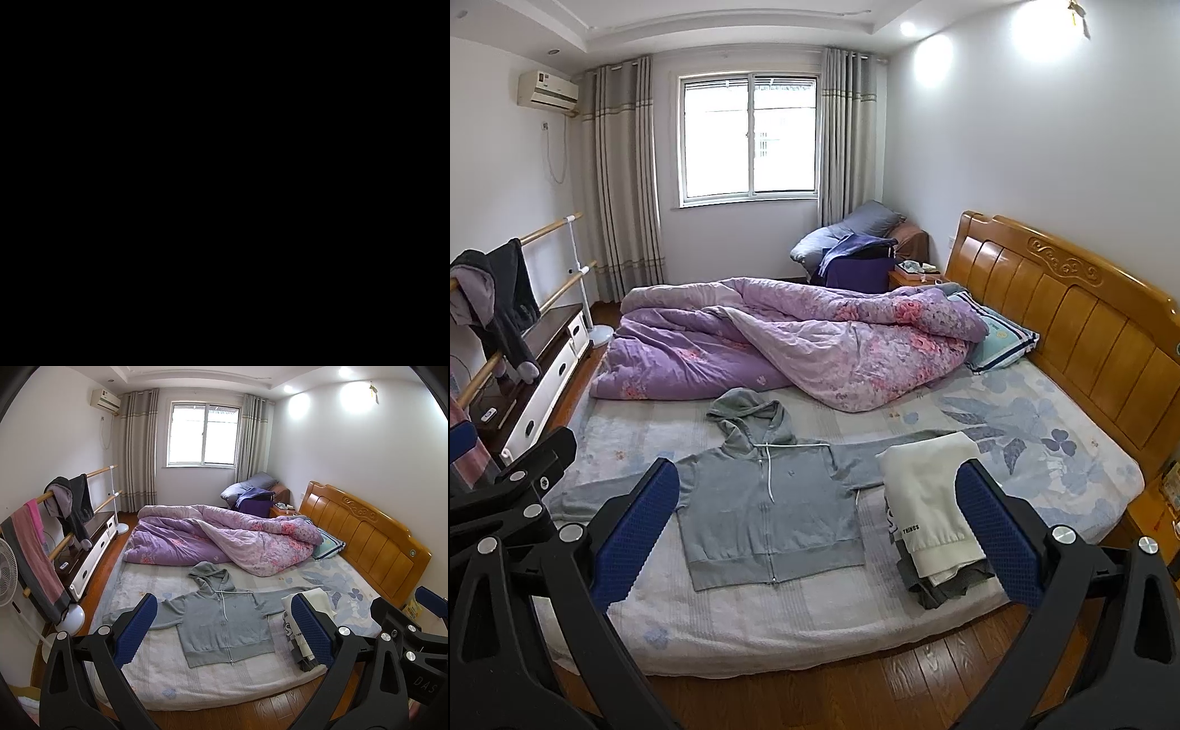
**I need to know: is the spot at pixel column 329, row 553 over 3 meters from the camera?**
nope

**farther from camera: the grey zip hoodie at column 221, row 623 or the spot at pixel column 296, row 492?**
the spot at pixel column 296, row 492

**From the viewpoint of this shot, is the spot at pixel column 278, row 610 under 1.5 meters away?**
yep

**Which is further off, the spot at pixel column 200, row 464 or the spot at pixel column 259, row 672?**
the spot at pixel column 200, row 464

